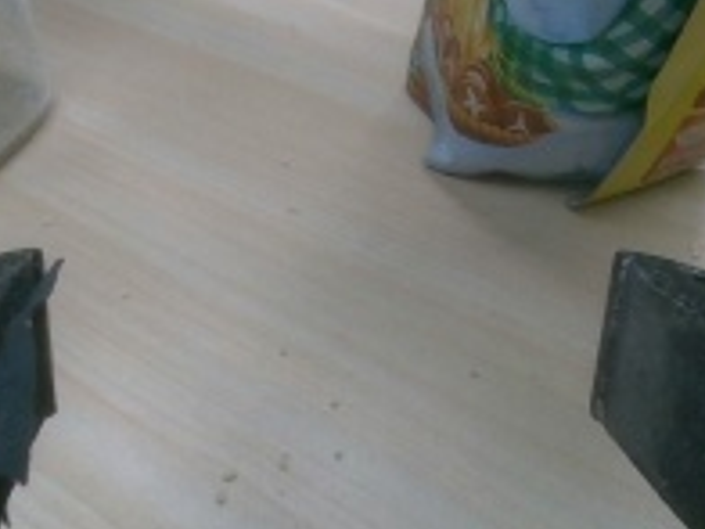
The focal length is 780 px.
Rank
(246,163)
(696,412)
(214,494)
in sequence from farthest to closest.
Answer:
(246,163), (214,494), (696,412)

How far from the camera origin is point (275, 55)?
249mm

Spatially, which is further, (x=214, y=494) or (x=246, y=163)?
(x=246, y=163)

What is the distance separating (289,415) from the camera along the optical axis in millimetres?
167

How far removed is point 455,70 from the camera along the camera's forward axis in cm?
19.3

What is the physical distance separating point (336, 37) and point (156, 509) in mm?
163

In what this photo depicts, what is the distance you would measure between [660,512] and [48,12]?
0.245 m

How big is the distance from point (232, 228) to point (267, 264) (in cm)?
1.6

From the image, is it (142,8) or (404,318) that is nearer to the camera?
(404,318)

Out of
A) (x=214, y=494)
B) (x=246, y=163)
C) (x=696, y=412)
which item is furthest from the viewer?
(x=246, y=163)

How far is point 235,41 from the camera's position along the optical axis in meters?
0.255

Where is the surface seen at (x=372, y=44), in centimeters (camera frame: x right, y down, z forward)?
(0.6, -7.1, 25.2)

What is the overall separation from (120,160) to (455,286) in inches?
4.00

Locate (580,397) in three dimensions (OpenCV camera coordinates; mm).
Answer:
(46, 27, 170)

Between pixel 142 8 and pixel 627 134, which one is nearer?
pixel 627 134

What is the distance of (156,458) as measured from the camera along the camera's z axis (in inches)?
6.31

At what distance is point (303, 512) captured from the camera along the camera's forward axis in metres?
0.153

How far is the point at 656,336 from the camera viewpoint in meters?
0.092

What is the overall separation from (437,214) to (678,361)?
0.388 ft

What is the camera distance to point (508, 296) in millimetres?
187

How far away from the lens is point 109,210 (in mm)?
206

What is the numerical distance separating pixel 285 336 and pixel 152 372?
0.031m

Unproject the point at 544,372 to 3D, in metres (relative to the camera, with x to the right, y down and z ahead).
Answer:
(0.040, 0.023, 0.174)
